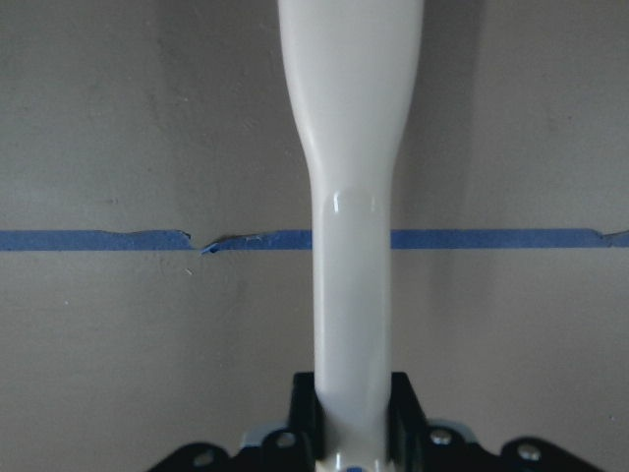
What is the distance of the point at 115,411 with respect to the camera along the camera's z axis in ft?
0.802

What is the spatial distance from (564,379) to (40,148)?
0.916 ft

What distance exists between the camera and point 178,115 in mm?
182

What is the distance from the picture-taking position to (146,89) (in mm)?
178

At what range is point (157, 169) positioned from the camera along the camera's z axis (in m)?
0.191

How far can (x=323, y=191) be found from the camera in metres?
0.135

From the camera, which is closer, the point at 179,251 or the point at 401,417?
the point at 401,417

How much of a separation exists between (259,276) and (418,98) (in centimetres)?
10.5

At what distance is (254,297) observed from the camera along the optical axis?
21.8 centimetres

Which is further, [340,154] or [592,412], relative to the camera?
[592,412]

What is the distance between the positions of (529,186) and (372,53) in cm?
10.8

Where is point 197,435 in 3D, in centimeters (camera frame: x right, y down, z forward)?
(-6.6, 11.0, 25.4)

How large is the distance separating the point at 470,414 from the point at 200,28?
236 millimetres

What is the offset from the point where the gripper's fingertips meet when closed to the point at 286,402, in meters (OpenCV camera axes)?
(-0.028, 0.031, 0.086)

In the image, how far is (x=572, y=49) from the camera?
177 millimetres

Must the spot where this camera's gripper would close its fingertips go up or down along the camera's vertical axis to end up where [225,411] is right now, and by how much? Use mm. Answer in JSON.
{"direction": "down", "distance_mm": 37}

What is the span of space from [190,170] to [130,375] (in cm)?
11.6

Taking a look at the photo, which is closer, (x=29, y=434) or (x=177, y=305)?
(x=177, y=305)

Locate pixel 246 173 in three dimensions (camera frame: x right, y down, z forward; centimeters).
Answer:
(-2.9, -2.7, 19.3)

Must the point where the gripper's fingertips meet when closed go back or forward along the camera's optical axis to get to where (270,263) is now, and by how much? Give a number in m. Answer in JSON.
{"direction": "forward", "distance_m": 0.051}

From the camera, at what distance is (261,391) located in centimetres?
24.3

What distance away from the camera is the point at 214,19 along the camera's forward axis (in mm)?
168

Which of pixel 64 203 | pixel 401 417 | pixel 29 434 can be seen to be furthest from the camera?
pixel 29 434

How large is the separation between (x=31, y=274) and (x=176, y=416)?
0.104 meters

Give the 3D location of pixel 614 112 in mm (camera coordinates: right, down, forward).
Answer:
(124, -52, 188)

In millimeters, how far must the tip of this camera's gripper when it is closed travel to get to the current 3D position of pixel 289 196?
88

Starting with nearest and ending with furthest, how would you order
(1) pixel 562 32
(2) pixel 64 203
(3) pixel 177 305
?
(1) pixel 562 32, (2) pixel 64 203, (3) pixel 177 305
